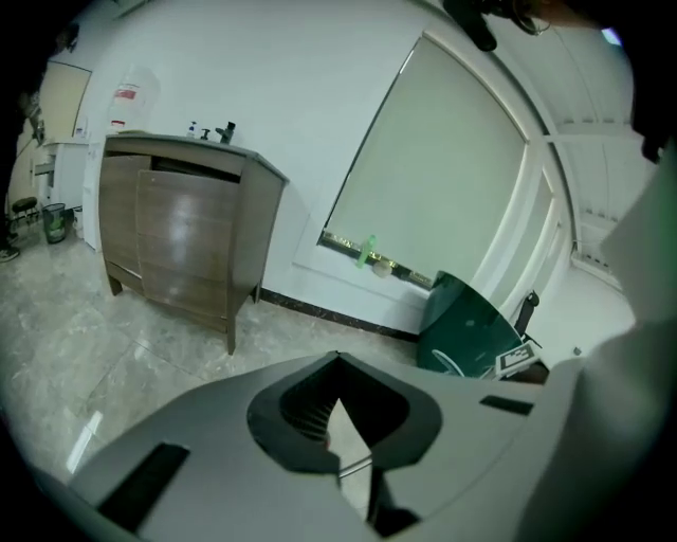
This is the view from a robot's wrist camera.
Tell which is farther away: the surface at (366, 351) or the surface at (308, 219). surface at (366, 351)
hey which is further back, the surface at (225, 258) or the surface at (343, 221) surface at (343, 221)
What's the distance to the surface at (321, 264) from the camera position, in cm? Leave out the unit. 97.4
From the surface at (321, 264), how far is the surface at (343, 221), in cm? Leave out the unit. 33.2
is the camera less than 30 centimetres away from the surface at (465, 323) no
